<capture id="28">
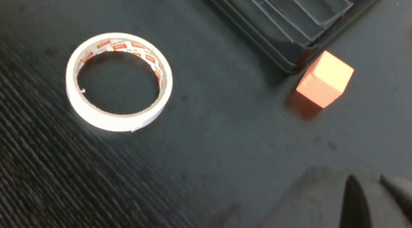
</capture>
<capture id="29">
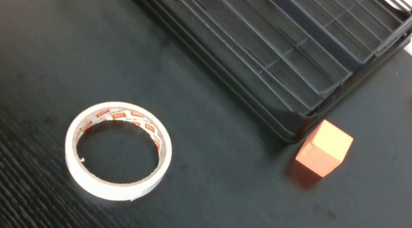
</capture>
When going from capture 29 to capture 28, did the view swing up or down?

down

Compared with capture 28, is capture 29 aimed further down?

no

